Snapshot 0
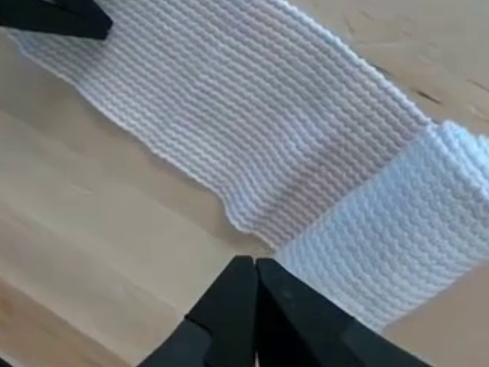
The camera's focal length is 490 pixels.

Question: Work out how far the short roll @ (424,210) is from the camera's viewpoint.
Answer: 15.9 centimeters

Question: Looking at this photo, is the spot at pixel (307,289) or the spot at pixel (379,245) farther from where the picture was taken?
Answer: The spot at pixel (379,245)

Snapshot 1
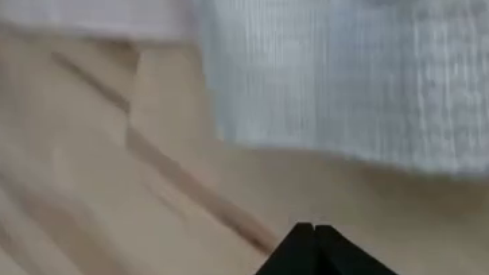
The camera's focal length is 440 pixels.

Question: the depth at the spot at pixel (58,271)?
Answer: 24.0 centimeters

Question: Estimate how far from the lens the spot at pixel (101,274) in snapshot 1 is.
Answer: 21.5 centimeters

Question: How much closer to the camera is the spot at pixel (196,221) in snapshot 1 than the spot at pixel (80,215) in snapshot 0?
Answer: 6.1 centimeters

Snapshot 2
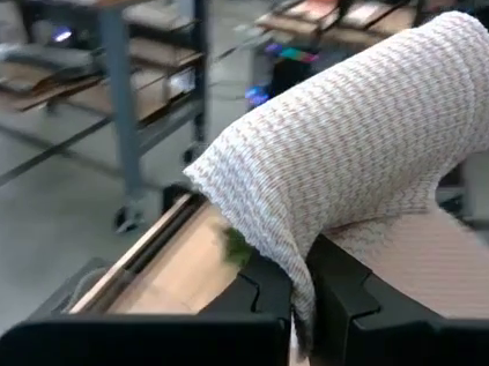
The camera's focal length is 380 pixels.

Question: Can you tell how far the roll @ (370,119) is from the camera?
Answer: 9.2 centimeters

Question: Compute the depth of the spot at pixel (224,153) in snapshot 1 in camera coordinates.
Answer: 14.5 centimeters

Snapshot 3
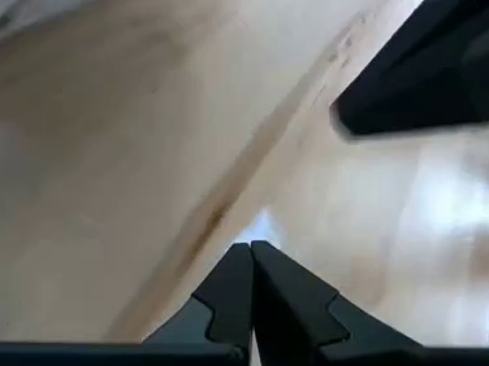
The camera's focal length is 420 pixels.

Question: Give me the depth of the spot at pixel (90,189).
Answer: 9.3 centimeters

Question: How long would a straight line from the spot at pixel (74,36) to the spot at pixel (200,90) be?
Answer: 3.7 centimeters

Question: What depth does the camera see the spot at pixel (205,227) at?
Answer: 11.3 centimeters

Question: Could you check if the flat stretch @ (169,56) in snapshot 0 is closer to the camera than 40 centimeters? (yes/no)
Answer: Yes

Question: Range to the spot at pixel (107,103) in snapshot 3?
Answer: 10.0 centimeters

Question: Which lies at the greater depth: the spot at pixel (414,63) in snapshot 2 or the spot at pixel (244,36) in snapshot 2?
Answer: The spot at pixel (244,36) in snapshot 2

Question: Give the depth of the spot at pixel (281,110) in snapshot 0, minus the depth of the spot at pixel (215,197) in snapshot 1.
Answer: 3.0 centimeters

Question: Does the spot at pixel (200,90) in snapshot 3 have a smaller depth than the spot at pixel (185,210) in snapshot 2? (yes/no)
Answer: Yes

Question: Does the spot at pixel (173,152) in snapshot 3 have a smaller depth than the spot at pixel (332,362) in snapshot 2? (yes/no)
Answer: No

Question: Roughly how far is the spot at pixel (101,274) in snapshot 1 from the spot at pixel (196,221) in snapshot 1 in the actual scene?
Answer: 8.2 centimeters

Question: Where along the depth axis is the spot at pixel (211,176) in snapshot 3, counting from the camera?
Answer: 11.8 centimeters

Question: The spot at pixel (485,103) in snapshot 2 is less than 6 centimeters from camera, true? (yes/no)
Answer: No

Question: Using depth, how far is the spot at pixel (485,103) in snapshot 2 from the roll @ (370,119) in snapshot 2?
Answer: 3.5 centimeters

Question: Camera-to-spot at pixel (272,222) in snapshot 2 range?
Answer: 8.2 centimeters

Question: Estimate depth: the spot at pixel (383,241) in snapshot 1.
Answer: 12.0 centimeters

